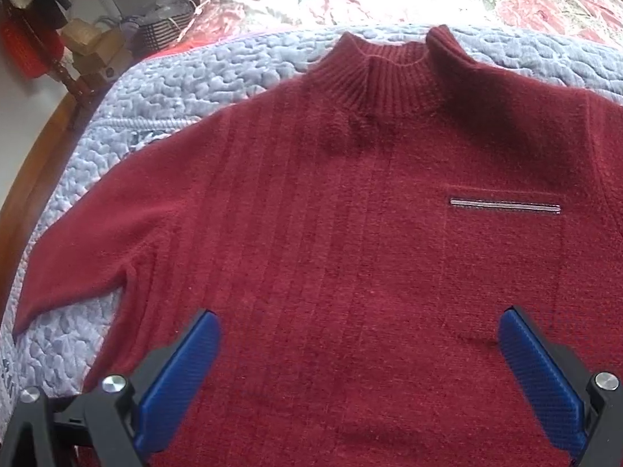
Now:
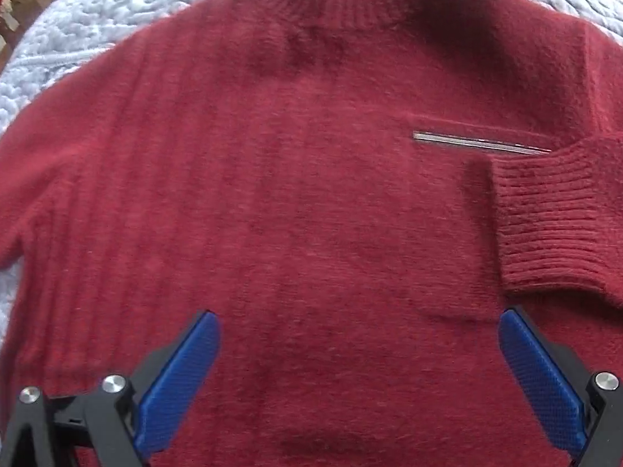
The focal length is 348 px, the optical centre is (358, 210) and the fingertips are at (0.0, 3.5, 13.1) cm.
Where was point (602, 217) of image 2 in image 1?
[607, 254]
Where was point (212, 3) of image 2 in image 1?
[285, 90]
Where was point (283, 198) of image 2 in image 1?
[352, 251]
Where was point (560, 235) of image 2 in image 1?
[569, 273]
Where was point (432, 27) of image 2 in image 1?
[462, 113]
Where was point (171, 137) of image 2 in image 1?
[259, 201]
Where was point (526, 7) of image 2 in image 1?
[535, 88]
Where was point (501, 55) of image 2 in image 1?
[516, 131]
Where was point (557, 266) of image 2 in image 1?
[568, 298]
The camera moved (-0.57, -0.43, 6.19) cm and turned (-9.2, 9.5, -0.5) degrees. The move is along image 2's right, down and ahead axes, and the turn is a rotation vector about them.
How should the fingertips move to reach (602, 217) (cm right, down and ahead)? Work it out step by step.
In image 1: (607, 254)
Lens distortion: too large to triangulate
Depth ≈ 16.8 cm
Right of the camera ≈ 14.3 cm
Down from the camera ≈ 0.4 cm
From the fingertips = (right, down, depth) - fingertips = (14.3, 0.4, 16.8) - (0.0, 3.5, 13.1) = (14.3, -3.1, 3.7) cm
Would the fingertips close on that exact spot? no
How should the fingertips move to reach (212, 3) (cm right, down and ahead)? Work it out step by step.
In image 1: (285, 90)
Lens distortion: too large to triangulate
Depth ≈ 21.5 cm
Right of the camera ≈ -11.3 cm
Down from the camera ≈ -15.9 cm
From the fingertips = (right, down, depth) - fingertips = (-11.3, -15.9, 21.5) - (0.0, 3.5, 13.1) = (-11.3, -19.4, 8.4) cm
Would the fingertips close on that exact spot? no
